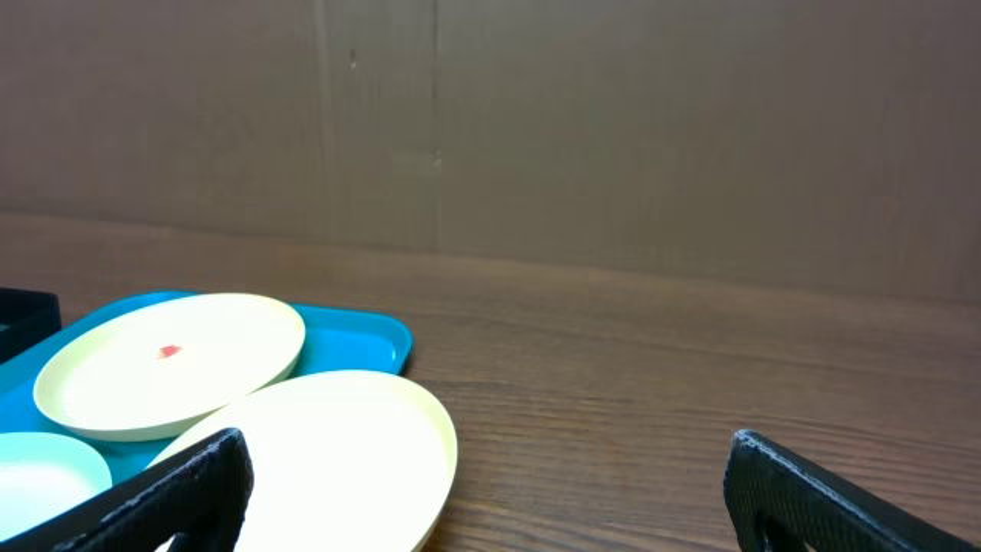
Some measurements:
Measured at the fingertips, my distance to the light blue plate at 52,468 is 356 mm.
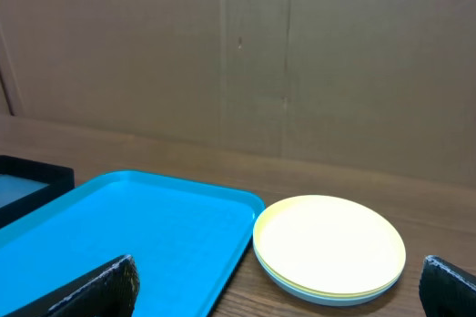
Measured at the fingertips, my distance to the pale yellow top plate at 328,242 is 306 mm.
